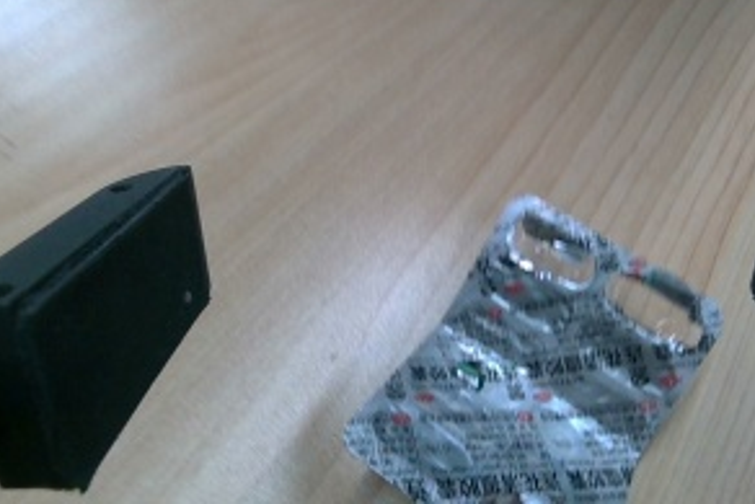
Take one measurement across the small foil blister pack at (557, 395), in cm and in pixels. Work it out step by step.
Physical size ≈ 5.7 cm
Opposite edges: (437, 326), (645, 445)
Size in the image = √((645 - 437)² + (445 - 326)²) = 240 px
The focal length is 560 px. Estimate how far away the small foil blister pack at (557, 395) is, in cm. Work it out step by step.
Depth = focal length × physical size / size in the image = 560 × 5.7 / 240 = 13.3 cm
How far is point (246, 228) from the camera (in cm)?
16.6
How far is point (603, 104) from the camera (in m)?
0.20
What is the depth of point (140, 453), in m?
0.13
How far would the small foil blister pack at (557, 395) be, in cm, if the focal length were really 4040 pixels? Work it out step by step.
Depth = focal length × physical size / size in the image = 4040 × 5.7 / 240 = 96.0 cm
